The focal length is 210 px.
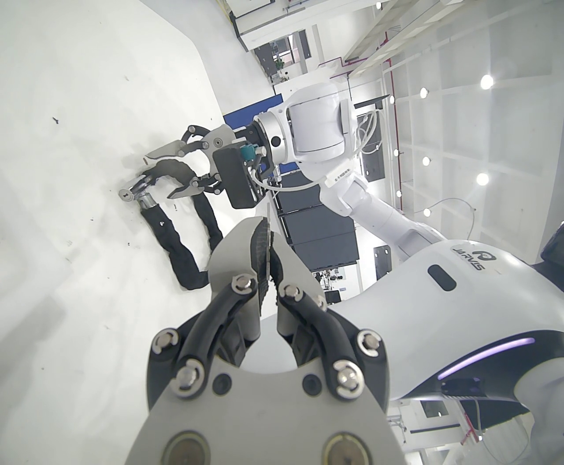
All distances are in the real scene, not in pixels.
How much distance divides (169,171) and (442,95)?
5.502m

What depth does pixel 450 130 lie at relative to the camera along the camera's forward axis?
12.567 ft

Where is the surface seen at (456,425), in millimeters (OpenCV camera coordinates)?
(3968, 4026, 3955)

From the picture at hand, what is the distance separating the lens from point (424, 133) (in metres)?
4.578

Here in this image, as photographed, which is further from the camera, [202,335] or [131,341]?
[131,341]

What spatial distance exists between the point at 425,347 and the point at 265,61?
745.4 centimetres

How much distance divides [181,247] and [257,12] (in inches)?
247.00

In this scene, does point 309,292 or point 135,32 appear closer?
point 309,292

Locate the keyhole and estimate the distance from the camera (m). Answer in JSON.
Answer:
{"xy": [125, 194], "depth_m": 0.250}

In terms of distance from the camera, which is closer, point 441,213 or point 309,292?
point 309,292

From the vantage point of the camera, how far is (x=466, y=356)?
11.55 inches

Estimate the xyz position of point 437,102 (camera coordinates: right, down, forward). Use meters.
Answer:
(3.328, -2.653, 3.933)

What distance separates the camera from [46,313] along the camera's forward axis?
151 mm

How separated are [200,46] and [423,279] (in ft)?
10.964

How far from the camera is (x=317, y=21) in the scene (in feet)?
14.447

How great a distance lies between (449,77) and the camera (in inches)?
135.99

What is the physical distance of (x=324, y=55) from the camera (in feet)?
18.782

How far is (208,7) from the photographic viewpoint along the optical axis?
3.079 m
